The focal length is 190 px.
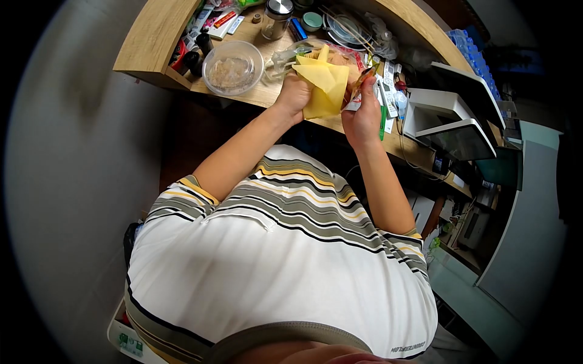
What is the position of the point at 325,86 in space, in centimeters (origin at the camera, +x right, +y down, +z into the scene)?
(5.9, -14.2, 26.3)

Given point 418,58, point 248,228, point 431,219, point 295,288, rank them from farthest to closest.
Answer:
1. point 431,219
2. point 418,58
3. point 248,228
4. point 295,288

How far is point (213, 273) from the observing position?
0.16 m

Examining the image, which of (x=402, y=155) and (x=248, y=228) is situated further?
(x=402, y=155)

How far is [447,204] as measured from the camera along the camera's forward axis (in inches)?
44.05

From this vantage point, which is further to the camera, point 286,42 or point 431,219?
point 431,219

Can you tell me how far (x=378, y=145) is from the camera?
0.29 m

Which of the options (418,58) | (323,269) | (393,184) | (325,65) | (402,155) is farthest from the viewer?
(402,155)

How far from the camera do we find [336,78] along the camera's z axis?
26.4 cm

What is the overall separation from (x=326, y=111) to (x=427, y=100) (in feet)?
1.71

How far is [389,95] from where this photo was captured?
590 mm

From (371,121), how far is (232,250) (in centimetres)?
26.5

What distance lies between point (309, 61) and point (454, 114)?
52.9 cm

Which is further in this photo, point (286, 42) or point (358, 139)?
point (286, 42)

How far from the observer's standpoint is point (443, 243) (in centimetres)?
124.9

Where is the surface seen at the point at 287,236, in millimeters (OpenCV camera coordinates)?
(0, 68, 209)

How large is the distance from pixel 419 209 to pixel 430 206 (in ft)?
0.35

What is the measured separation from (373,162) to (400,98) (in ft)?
1.62

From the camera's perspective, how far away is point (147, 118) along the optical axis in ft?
3.40

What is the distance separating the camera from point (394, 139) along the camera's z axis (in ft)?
2.18

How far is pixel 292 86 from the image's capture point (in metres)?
0.29

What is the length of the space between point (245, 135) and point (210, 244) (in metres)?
0.20

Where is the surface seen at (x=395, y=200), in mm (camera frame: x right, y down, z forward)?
(212, 45, 323)
